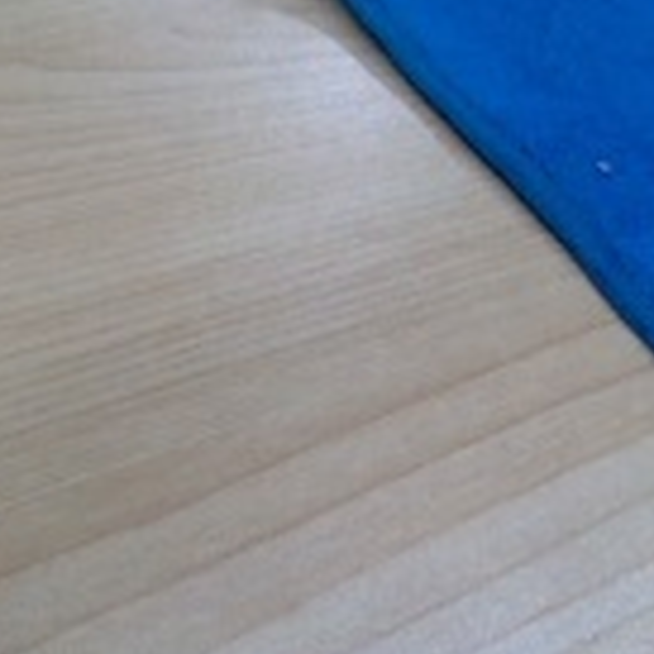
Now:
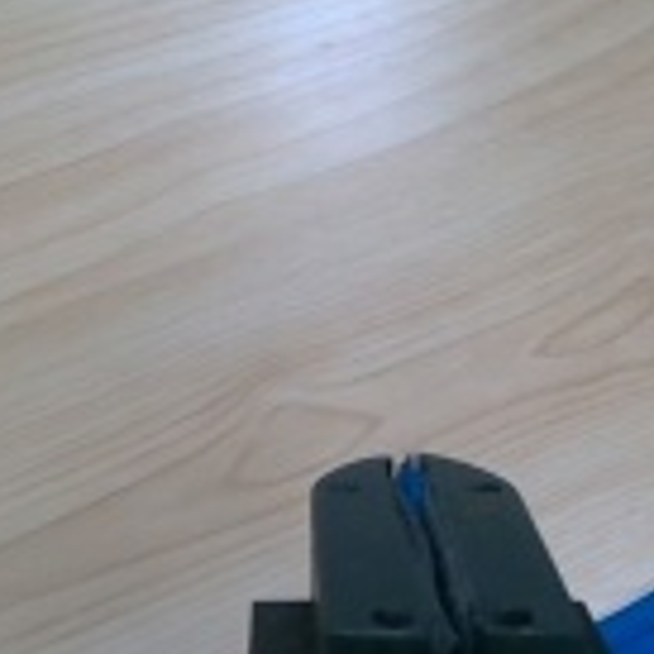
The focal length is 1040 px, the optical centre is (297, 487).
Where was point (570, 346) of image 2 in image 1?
out of view
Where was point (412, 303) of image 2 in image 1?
out of view
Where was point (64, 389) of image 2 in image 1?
out of view
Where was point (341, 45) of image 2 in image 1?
out of view
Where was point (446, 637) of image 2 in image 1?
on the gripper
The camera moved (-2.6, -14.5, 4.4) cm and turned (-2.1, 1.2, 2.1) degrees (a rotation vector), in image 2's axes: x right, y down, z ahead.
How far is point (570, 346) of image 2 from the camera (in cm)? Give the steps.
In image 1: out of view, so can't triangulate
Depth by eye ≈ 21.1 cm
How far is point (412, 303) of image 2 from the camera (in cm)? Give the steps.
In image 1: out of view, so can't triangulate
Depth by eye ≈ 21.4 cm
